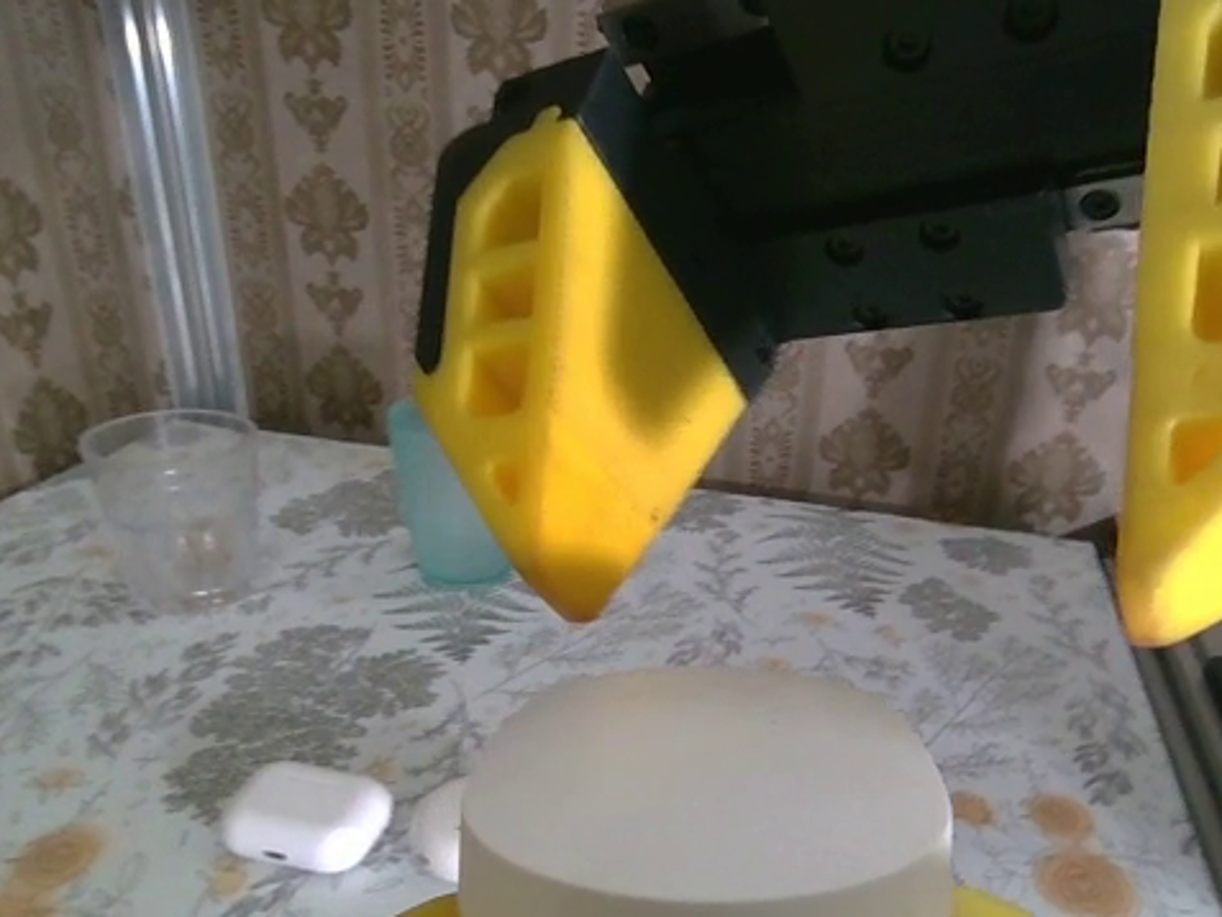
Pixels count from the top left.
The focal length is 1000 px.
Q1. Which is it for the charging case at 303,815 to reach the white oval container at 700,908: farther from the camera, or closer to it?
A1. Closer.

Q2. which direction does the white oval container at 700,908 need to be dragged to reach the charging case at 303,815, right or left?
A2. Left.

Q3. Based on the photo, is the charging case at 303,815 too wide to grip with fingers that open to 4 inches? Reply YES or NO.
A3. NO.

